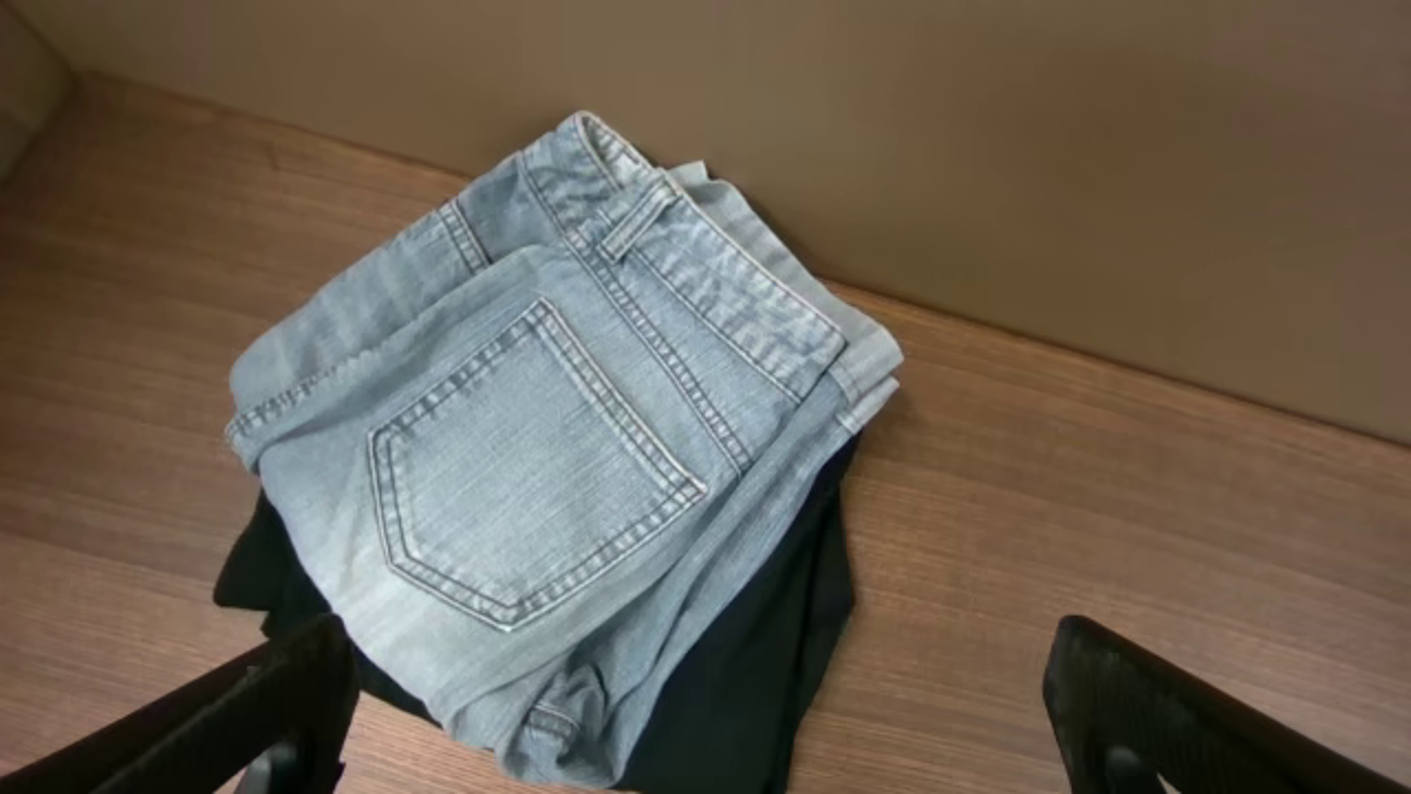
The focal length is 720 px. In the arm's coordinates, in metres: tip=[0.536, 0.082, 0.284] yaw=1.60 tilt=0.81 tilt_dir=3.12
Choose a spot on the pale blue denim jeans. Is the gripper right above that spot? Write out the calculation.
Pale blue denim jeans: pixel (552, 404)
Spot straight below the gripper: (671, 657)
Error right in the image ≈ -0.062 m
Error up in the image ≈ 0.115 m
Image right, in the arm's axes = (cos(yaw), sin(yaw)) = (cos(1.60), sin(1.60)) = (-0.029, 1.000)
Image up, in the arm's axes = (-sin(yaw), cos(yaw)) = (-1.000, -0.029)
Move = error right × image right + error up × image up = -0.062 × (-0.029, 1.000) + 0.115 × (-1.000, -0.029) = (-0.113, -0.065) m
Target = tip + move = (0.536, 0.082) + (-0.113, -0.065) = (0.423, 0.017) m
Length of the move = √((-0.113)² + (-0.065)²) = 0.130 m
Lined up (within 0.02 m)? 0.130 ≥ 0.02, so no
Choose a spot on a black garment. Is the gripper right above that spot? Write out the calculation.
Black garment: pixel (713, 748)
Spot straight below the gripper: (671, 657)
Error right in the image ≈ 0.021 m
Error up in the image ≈ -0.040 m
Image right, in the arm's axes = (cos(yaw), sin(yaw)) = (cos(1.60), sin(1.60)) = (-0.029, 1.000)
Image up, in the arm's axes = (-sin(yaw), cos(yaw)) = (-1.000, -0.029)
Move = error right × image right + error up × image up = 0.021 × (-0.029, 1.000) + (-0.040) × (-1.000, -0.029) = (0.039, 0.022) m
Target = tip + move = (0.536, 0.082) + (0.039, 0.022) = (0.575, 0.104) m
Length of the move = √(0.039² + 0.022²) = 0.045 m
Lined up (within 0.02 m)? 0.045 ≥ 0.02, so no
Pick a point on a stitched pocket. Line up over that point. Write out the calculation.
Stitched pocket: pixel (532, 484)
Spot straight below the gripper: (671, 657)
Error right in the image ≈ -0.068 m
Error up in the image ≈ 0.076 m
Image right, in the arm's axes = (cos(yaw), sin(yaw)) = (cos(1.60), sin(1.60)) = (-0.029, 1.000)
Image up, in the arm's axes = (-sin(yaw), cos(yaw)) = (-1.000, -0.029)
Move = error right × image right + error up × image up = -0.068 × (-0.029, 1.000) + 0.076 × (-1.000, -0.029) = (-0.074, -0.070) m
Target = tip + move = (0.536, 0.082) + (-0.074, -0.070) = (0.462, 0.012) m
Length of the move = √((-0.074)² + (-0.070)²) = 0.102 m
Lined up already (within 0.02 m)? 0.102 ≥ 0.02, so no
